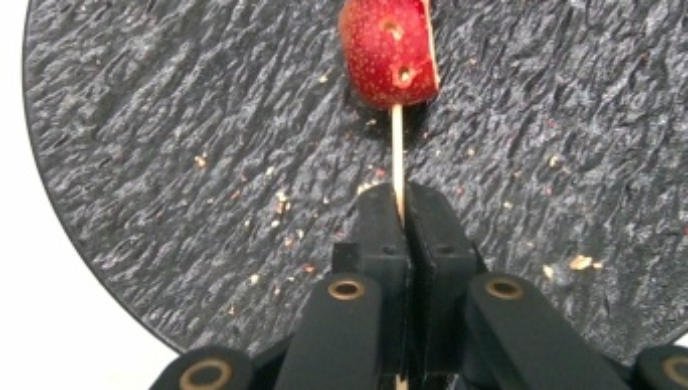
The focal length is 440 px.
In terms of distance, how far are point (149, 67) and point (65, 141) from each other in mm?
31

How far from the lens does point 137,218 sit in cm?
11.3

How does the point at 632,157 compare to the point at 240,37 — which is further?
the point at 240,37

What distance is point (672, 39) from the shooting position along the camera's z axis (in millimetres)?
114

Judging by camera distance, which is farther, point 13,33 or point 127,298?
point 13,33

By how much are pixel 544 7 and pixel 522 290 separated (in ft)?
0.307

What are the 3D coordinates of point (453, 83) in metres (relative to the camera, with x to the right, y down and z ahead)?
(0.031, -0.032, 0.124)

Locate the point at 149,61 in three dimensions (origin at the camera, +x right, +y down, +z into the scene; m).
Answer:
(-0.056, -0.039, 0.127)

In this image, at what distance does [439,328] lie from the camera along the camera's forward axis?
0.254ft

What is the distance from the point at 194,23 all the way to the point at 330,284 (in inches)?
3.81

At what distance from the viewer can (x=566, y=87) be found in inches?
4.70

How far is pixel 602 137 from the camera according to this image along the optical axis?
0.113 meters

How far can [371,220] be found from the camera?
89mm

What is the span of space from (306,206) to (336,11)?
0.060 meters

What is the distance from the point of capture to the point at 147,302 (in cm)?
10.6

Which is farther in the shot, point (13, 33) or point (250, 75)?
point (13, 33)

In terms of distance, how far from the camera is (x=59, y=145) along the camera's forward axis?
4.58 inches

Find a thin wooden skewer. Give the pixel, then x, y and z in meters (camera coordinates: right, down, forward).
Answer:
[397, 155], at (0.014, -0.010, 0.116)

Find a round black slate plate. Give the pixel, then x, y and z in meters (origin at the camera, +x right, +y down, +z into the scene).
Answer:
(178,135), at (-0.046, -0.016, 0.122)
